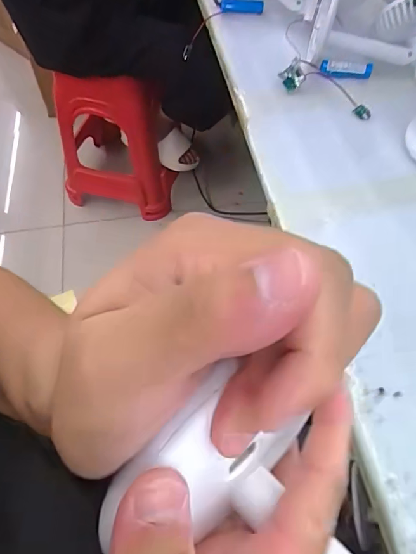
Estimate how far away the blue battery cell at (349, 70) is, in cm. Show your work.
Opposite edges: (319, 67), (371, 72)
Actual size: about 6.9 cm
Apparent size = sqrt((371 - 319)^2 + (72 - 67)^2) = 52 px
Focal length: about 410 px
Depth = focal length * actual size / apparent size = 410 * 6.9 / 52 = 54.4 cm
